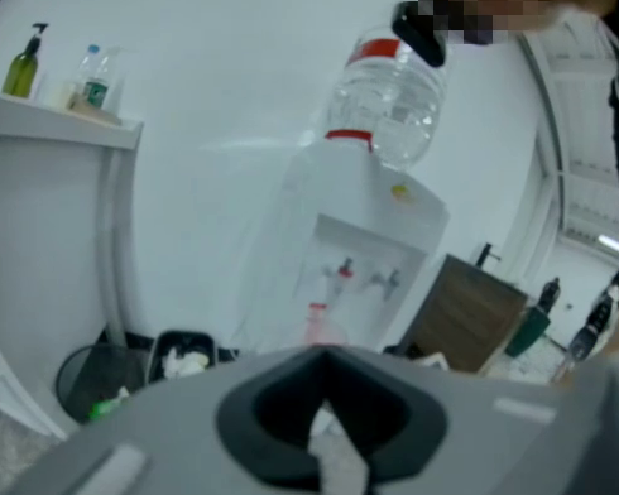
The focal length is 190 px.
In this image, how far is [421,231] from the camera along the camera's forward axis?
12.28 inches

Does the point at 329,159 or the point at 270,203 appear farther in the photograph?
the point at 270,203

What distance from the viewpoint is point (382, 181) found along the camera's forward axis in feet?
0.84

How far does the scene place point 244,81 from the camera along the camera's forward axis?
1.368ft

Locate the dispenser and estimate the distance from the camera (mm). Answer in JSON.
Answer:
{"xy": [354, 230], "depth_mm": 283}

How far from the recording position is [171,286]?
0.55 metres

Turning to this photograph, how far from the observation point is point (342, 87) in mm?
316

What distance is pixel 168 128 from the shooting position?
0.40m

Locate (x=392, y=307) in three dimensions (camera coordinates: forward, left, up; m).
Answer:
(0.378, -0.178, -0.131)

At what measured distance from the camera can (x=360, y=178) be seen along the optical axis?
0.25 m

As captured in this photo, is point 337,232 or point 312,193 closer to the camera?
point 312,193

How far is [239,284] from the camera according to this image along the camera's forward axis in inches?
24.18

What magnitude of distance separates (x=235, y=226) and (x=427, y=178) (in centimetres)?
76.9

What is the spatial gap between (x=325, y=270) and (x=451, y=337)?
3.174 ft

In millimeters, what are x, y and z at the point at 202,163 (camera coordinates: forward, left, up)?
(466, 294, 229)

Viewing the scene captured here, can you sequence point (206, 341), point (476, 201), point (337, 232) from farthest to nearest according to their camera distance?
point (476, 201) → point (206, 341) → point (337, 232)

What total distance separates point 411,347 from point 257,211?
1148 millimetres

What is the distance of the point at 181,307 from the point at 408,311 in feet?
3.58
